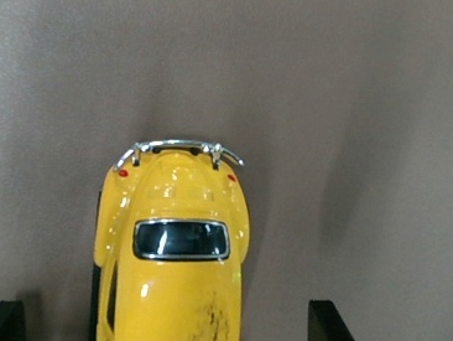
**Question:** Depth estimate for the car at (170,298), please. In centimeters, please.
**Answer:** 11.8cm

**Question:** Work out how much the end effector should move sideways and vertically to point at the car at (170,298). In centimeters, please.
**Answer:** Right 0.4cm, then up 2.5cm

